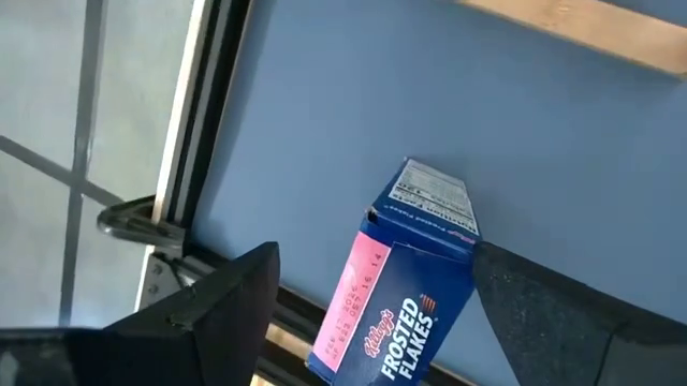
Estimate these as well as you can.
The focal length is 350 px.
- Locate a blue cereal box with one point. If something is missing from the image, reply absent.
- (413, 284)
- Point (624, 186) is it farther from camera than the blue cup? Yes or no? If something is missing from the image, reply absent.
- absent
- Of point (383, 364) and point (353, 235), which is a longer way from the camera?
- The farther one is point (353, 235).
